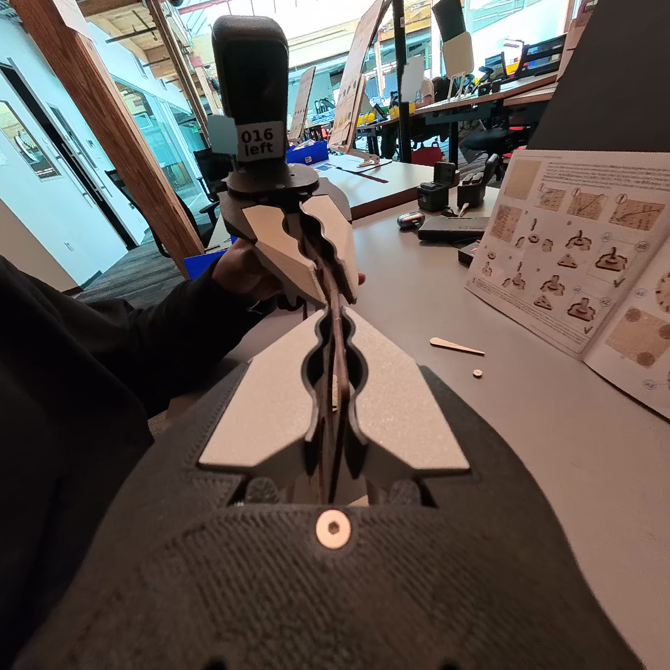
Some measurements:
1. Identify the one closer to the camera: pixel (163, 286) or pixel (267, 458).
pixel (267, 458)
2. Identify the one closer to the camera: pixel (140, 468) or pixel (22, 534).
pixel (140, 468)
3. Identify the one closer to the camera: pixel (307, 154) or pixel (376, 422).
pixel (376, 422)
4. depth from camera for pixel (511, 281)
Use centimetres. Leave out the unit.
33.8
